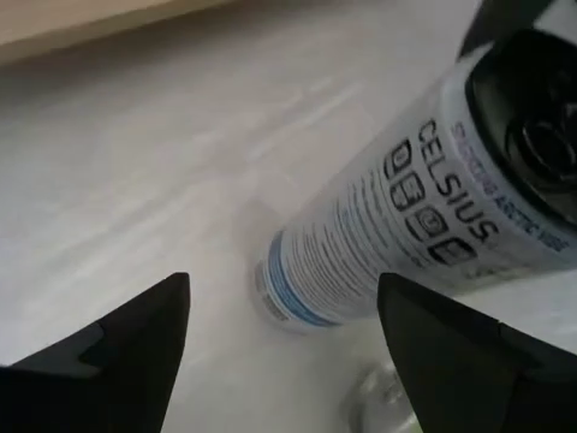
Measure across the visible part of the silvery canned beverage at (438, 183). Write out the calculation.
Real span ≈ 5.3 cm
Edges: (418, 99), (463, 286)
Apparent span = sqrt((463 - 418)^2 + (286 - 99)^2) = 192 px
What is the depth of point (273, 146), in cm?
25.1
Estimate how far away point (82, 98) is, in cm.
22.6
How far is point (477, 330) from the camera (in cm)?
7.1
